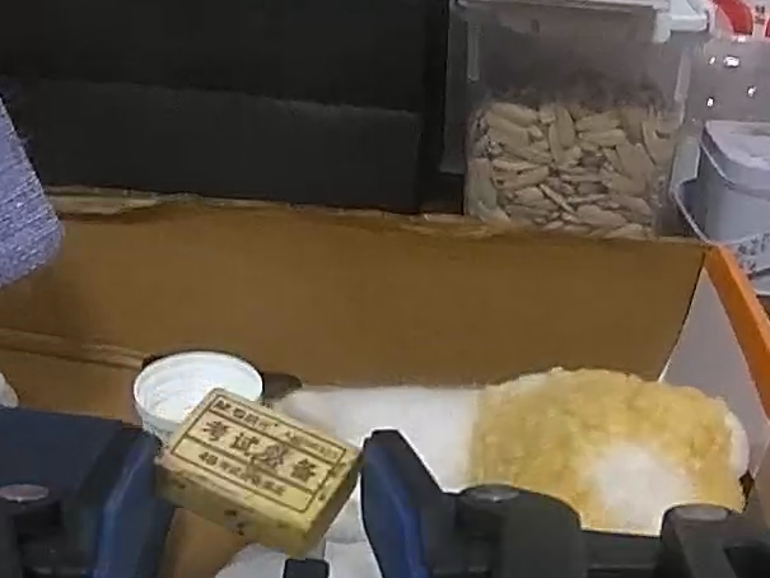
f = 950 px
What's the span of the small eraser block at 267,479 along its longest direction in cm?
2.9
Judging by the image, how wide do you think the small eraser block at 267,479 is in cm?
2.0
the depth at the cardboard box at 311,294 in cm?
31.5
